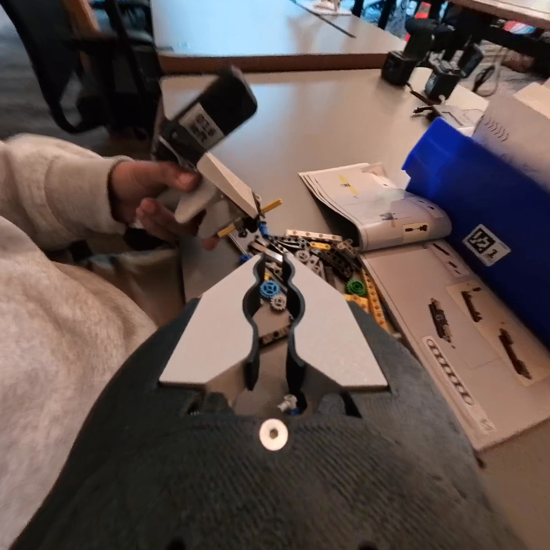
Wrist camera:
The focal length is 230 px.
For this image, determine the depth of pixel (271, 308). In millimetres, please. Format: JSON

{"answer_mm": 233}

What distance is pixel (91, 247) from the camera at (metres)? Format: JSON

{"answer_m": 0.323}

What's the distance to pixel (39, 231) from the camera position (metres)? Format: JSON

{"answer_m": 0.249}

